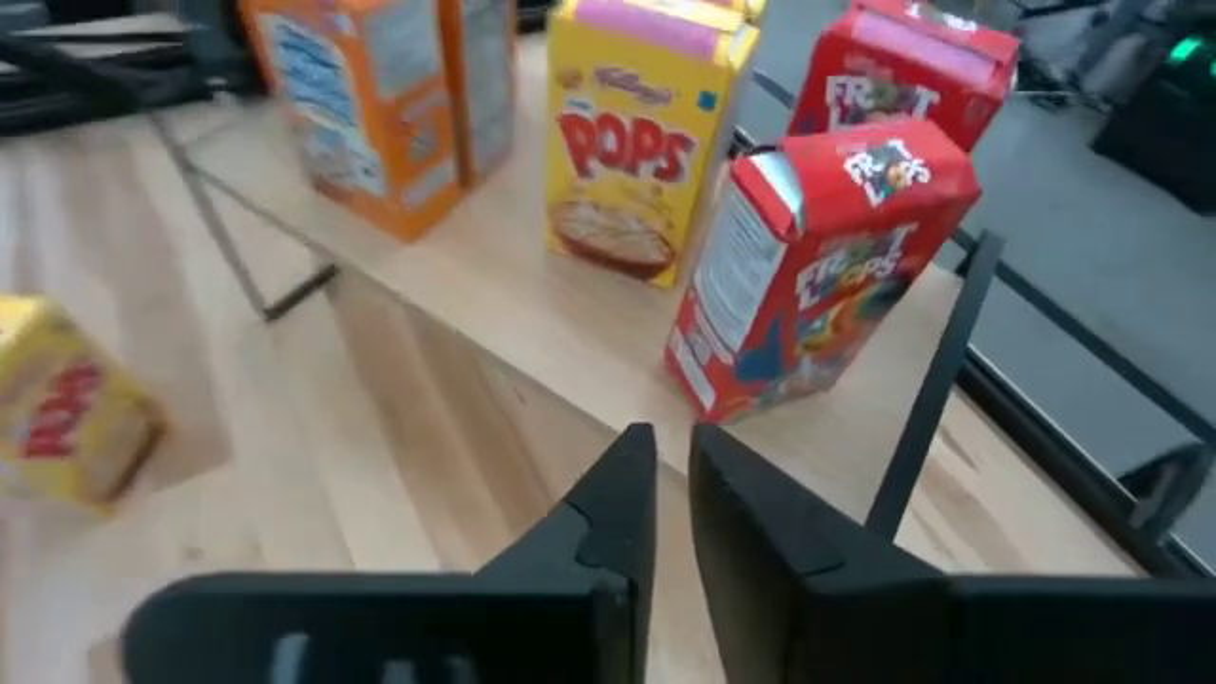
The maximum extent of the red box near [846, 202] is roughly 13.2 centimetres.
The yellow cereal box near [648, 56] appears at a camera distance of 22.1 centimetres.
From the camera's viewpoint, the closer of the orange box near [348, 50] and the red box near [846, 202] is the red box.
